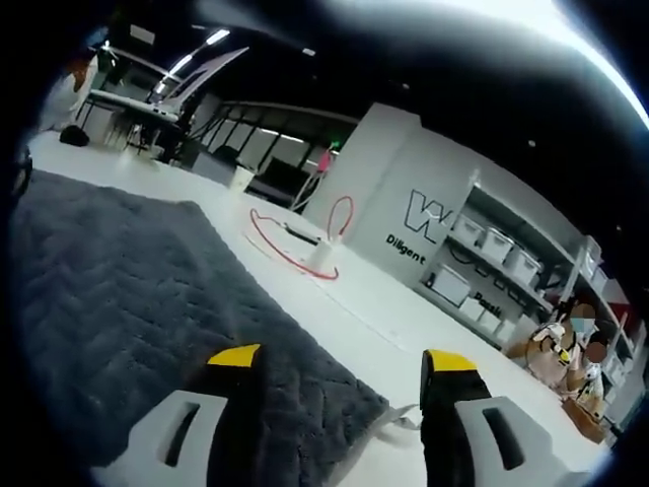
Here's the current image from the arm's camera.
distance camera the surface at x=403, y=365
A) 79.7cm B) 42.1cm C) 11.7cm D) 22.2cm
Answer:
D
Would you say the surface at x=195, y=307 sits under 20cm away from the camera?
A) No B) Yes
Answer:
B
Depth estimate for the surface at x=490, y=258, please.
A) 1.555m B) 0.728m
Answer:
A
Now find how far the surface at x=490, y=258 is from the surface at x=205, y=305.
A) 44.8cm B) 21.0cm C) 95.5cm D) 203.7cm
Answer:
D
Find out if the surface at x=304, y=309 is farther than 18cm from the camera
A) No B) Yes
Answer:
B
